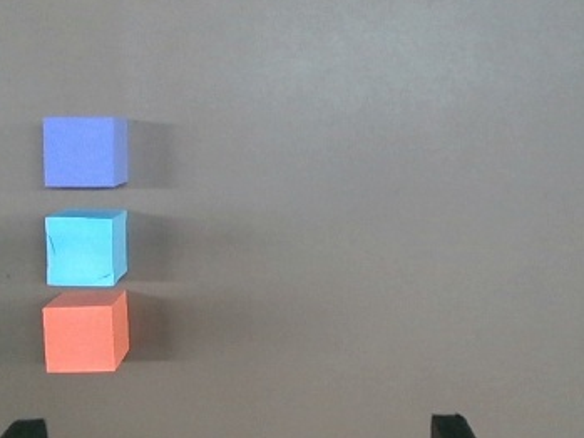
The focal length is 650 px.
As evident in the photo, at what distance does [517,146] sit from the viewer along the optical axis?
2.034 feet

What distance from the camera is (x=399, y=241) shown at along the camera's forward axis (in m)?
0.63

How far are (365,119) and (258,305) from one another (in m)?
0.21

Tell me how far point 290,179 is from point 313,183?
2.3cm

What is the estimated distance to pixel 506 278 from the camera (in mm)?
640

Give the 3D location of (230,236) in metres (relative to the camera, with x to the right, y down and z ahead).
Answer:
(-0.060, 0.016, 0.629)

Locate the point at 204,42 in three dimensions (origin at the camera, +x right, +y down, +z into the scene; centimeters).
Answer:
(-8.1, -16.6, 59.9)

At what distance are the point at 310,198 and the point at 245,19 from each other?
17.9 cm

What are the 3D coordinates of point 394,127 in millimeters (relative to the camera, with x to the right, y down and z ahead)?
(97, -87, 615)

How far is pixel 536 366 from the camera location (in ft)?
2.15

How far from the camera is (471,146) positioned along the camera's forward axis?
61.9cm

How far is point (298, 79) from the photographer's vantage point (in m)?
0.61

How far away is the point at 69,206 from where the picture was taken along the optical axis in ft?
2.04

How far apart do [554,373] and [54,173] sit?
0.52 meters

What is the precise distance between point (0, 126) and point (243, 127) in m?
0.23

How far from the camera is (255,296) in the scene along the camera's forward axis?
25.13 inches

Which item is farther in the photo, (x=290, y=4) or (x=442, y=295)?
(x=442, y=295)

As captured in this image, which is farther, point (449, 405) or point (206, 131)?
point (449, 405)

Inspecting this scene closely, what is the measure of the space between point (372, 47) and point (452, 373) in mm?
331

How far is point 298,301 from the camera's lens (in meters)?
0.64
